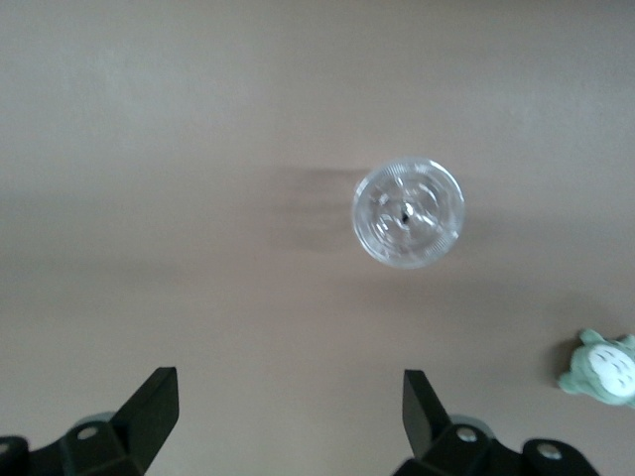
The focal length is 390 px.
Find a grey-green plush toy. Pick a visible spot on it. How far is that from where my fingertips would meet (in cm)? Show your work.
Where the fingertips would meet: pixel (294, 379), depth ≈ 16.4 cm
Grey-green plush toy: pixel (602, 364), depth ≈ 48.6 cm
Forward = object depth - fingertip depth = 48.6 - 16.4 = 32.2 cm
Right of the fingertips ≈ 37.2 cm
Down from the fingertips ≈ 10.0 cm
Straight-line distance = √(forward² + right² + down²) = √(32.2² + 37.2² + 10.0²) = 50.2 cm
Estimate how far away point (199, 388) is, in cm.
54.7
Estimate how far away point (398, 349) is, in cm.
53.6
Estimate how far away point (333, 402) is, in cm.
55.7
